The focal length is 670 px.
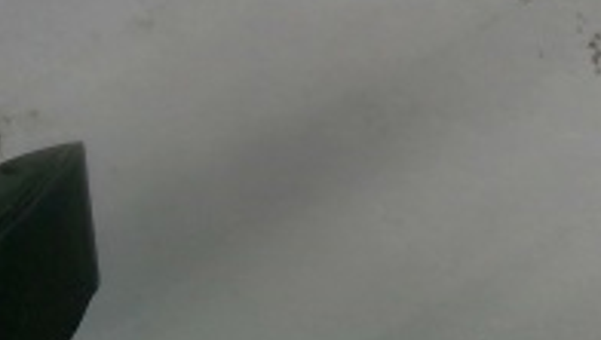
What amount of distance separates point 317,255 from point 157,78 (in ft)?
0.17

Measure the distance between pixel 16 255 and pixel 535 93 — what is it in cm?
11.5

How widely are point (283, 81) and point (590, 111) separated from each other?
70 millimetres

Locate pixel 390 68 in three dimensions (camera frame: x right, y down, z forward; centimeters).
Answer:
(2.0, -2.2, 14.5)

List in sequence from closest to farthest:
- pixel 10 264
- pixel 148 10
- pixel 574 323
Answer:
pixel 10 264 < pixel 148 10 < pixel 574 323

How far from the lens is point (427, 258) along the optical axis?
6.10 inches

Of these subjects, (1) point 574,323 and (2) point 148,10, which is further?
(1) point 574,323

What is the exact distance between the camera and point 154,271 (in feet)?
0.49

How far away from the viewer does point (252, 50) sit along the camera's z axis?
14.2 cm

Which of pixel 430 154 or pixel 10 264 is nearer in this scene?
pixel 10 264

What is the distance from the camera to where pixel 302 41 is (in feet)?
0.47

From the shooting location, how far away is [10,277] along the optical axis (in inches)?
2.91

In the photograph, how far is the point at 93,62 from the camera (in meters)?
0.14

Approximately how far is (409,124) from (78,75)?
0.07 metres

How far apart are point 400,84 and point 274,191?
0.04 m

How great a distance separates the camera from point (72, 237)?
0.298ft

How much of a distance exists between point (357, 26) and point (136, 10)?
0.154 feet

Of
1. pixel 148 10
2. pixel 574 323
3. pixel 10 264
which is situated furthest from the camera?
pixel 574 323

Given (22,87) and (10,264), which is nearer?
(10,264)

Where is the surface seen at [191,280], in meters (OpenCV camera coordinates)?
(-0.025, 0.025, 0.152)

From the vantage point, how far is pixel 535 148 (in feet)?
0.49

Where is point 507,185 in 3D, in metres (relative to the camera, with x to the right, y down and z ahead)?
(0.047, 0.003, 0.152)

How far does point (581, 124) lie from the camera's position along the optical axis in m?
0.15
